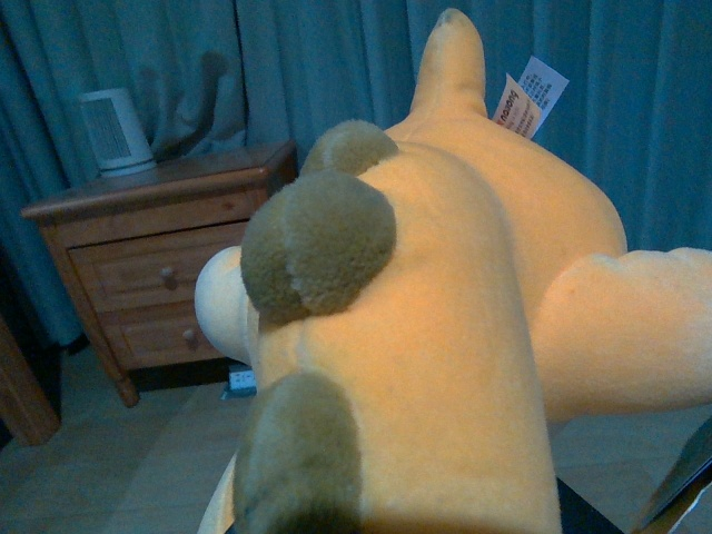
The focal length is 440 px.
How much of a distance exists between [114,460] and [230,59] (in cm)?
90.3

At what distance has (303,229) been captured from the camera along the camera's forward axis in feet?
0.201

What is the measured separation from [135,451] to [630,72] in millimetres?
1341

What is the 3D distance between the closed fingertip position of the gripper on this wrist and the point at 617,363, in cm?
5.3

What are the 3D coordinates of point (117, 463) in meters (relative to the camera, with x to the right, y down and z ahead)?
(-0.481, 0.386, 0.885)

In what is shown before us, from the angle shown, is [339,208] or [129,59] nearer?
[339,208]

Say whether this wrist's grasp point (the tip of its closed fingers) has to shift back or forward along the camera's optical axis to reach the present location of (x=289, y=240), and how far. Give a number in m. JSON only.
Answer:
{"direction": "back", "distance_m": 0.039}

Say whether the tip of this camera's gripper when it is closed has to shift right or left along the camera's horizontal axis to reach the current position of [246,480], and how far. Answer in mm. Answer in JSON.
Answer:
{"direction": "left", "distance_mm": 21}

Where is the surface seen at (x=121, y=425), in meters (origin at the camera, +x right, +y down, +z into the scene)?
(-0.525, 0.345, 0.985)

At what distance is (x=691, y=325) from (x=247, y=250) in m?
0.102

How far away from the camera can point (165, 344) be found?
96.3 centimetres

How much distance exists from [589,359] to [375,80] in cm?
99.3

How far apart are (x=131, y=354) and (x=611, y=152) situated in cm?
119.8

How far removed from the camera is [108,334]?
3.146ft

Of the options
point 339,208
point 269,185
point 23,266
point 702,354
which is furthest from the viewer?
point 23,266

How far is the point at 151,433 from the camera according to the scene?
948 millimetres

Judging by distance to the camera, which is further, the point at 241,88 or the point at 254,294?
the point at 241,88

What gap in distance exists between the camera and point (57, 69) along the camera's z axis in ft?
3.276

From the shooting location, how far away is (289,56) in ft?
3.323

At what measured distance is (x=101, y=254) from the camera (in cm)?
88.8

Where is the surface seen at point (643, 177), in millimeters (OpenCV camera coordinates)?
(695, -229, 1060)

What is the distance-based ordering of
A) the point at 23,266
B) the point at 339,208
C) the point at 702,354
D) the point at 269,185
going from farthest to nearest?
1. the point at 23,266
2. the point at 269,185
3. the point at 702,354
4. the point at 339,208

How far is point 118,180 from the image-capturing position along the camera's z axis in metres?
0.948

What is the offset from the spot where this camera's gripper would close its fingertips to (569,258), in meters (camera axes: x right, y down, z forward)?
(0.046, -0.026, 0.011)

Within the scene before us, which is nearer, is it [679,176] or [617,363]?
[617,363]

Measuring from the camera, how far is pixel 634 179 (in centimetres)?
106.3

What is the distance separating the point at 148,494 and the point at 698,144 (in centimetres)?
139.9
